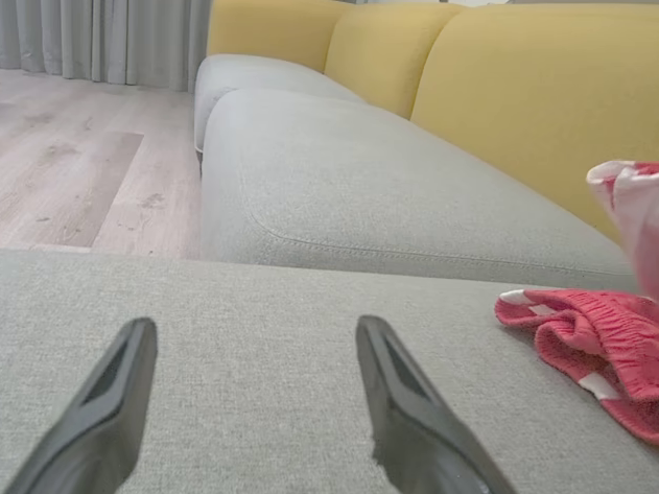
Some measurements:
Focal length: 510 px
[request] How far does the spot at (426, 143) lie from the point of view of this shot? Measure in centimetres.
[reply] 110.4
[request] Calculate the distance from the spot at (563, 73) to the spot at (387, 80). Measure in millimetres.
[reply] 837
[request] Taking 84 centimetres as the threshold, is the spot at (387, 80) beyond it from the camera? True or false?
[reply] True
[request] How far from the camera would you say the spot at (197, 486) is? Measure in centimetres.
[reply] 18.5
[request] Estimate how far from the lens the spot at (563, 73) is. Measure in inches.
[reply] 40.5
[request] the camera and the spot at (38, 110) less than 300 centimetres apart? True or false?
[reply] True
